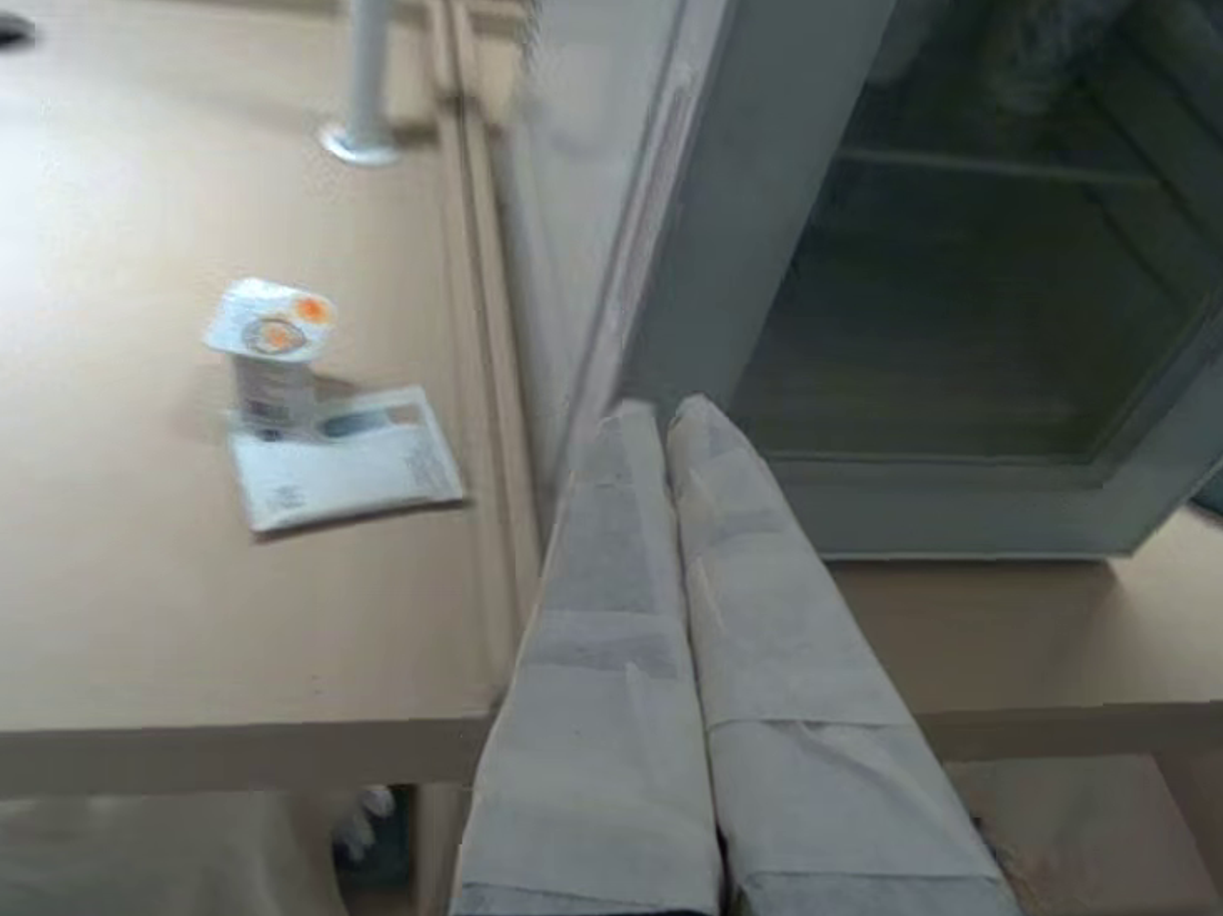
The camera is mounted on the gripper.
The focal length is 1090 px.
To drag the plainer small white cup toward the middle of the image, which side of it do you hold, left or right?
right
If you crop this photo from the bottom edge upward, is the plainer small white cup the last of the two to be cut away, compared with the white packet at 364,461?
yes
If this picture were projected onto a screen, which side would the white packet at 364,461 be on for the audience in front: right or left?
left
